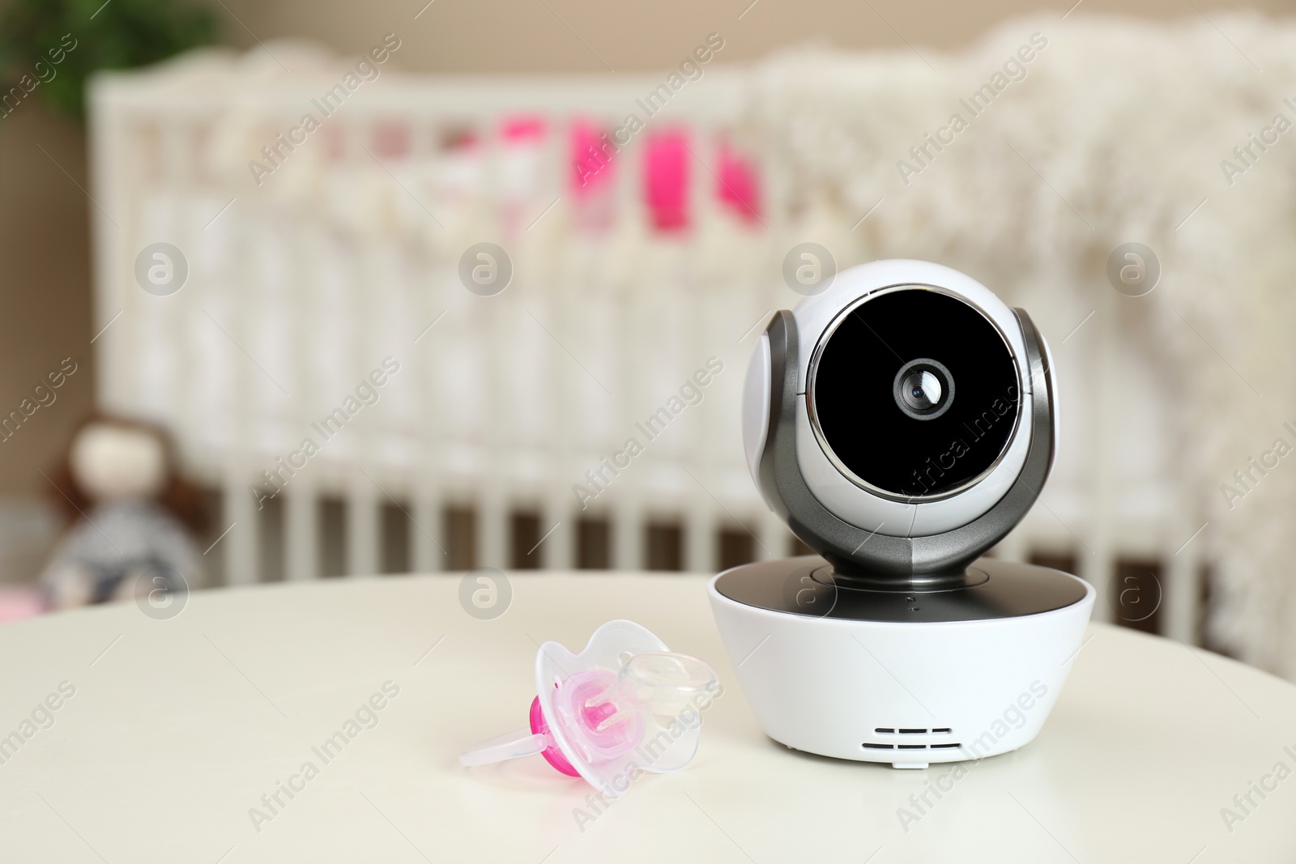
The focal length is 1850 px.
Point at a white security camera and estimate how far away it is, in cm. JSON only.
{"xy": [901, 521], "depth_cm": 47.6}
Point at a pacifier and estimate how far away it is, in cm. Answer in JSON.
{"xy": [609, 708], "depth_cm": 46.1}
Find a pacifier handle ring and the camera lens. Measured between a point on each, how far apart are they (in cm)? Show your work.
Pacifier handle ring: at (505, 747), depth ~ 46.1 cm
Camera lens: at (913, 394), depth ~ 47.1 cm
Gap in the image plane ~ 13.6 cm
Depth gap = 47.1 - 46.1 = 1.0 cm
Straight-line distance = sqrt(gap in the image plane**2 + depth gap**2) = sqrt(13.6**2 + 1.0**2) = 13.6 cm
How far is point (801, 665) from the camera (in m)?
0.466
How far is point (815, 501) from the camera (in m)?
0.481
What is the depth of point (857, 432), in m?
0.474
